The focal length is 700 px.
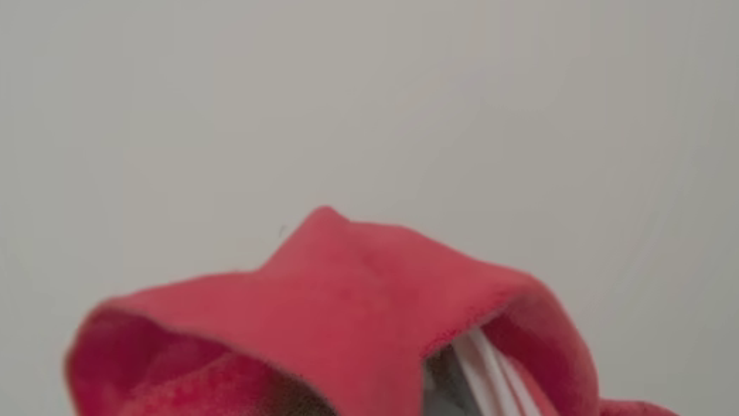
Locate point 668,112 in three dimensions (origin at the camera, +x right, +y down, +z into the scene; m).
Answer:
(0.194, -0.062, 0.443)

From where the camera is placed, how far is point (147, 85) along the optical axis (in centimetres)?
41.1

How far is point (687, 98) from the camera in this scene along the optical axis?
17.32 inches

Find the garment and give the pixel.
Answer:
(340, 303)

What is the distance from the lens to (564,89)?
1.414 ft

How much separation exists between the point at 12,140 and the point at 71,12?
88 millimetres

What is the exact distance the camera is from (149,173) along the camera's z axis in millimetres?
430

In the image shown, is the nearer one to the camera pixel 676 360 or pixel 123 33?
pixel 123 33

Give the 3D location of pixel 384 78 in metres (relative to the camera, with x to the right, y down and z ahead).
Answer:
(0.009, -0.079, 0.419)

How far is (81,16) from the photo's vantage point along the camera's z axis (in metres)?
0.39

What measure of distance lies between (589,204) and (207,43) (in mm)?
266

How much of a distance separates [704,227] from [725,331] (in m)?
0.09

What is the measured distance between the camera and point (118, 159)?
42.6cm

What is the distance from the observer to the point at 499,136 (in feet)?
1.44

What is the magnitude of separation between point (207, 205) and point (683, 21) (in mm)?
319

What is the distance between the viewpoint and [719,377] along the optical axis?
532mm
